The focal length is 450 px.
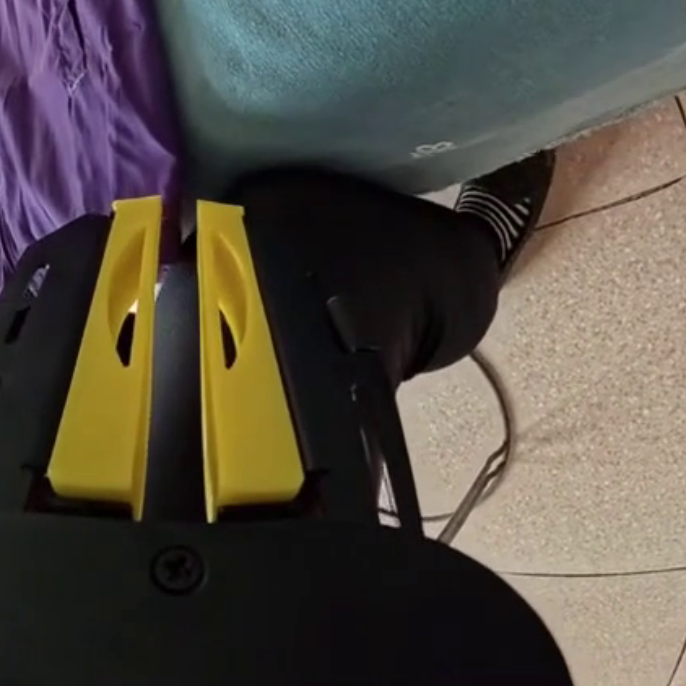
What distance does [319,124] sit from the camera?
19.8 centimetres

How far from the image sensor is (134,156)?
0.228 metres

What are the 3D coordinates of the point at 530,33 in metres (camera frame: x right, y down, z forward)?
(0.081, -0.106, 0.145)

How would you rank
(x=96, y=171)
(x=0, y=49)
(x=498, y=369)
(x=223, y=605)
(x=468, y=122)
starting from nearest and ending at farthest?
(x=223, y=605)
(x=468, y=122)
(x=96, y=171)
(x=0, y=49)
(x=498, y=369)

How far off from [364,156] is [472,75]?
0.083 metres

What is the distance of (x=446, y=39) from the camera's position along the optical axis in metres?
0.152

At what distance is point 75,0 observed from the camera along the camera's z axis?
22.2 cm

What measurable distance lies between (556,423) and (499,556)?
0.341 meters

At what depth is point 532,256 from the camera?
730mm

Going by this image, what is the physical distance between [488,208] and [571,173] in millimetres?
149

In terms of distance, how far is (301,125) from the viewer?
0.655ft

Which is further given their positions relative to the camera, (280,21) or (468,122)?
(468,122)

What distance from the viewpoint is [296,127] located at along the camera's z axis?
7.90 inches

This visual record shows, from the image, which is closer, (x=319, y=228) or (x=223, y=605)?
(x=223, y=605)

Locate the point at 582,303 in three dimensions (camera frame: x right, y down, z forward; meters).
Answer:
(0.390, -0.041, 0.714)

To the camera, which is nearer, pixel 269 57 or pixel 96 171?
pixel 269 57

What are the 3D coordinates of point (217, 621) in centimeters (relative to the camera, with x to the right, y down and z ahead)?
(-1.2, 3.4, 4.9)

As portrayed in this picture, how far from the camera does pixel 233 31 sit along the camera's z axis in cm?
17.7

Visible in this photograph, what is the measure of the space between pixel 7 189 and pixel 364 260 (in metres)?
0.393

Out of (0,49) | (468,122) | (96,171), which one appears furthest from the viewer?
(0,49)

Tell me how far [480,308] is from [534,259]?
41.5 centimetres

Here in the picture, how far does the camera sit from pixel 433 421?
947mm

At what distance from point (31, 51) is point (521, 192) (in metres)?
0.660
